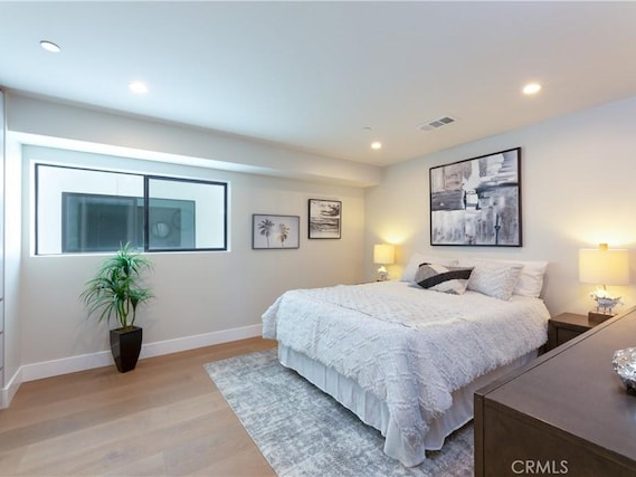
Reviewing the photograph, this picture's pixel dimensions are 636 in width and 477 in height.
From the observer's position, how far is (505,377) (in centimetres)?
98

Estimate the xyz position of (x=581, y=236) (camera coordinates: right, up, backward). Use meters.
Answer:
(2.44, 0.02, -2.82)

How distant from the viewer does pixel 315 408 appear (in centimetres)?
230

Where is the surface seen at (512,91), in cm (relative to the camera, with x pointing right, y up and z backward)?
(153, 117, -240)

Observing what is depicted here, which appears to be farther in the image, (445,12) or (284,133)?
(284,133)

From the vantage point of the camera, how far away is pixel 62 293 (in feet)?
9.61

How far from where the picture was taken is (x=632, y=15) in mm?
1593

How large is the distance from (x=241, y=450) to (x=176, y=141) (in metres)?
2.82

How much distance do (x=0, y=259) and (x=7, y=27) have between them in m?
1.61

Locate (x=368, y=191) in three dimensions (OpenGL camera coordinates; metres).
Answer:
(0.84, 0.79, -5.06)

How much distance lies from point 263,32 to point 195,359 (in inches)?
121

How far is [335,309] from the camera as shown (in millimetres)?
2417

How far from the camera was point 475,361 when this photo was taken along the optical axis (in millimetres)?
1984

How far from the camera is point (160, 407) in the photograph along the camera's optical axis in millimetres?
2320

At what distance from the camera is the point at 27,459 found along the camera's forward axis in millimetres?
1754

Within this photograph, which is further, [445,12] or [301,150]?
[301,150]

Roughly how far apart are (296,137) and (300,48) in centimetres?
164

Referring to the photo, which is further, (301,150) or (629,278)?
(301,150)

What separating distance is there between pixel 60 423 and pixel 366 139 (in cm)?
368

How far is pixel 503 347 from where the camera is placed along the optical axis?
2199mm

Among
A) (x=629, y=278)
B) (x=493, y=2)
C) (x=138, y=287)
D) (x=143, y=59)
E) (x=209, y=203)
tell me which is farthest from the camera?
(x=209, y=203)

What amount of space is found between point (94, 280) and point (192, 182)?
150 centimetres

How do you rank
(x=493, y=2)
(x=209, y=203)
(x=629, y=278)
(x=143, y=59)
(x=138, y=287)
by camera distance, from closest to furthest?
(x=493, y=2), (x=143, y=59), (x=629, y=278), (x=138, y=287), (x=209, y=203)
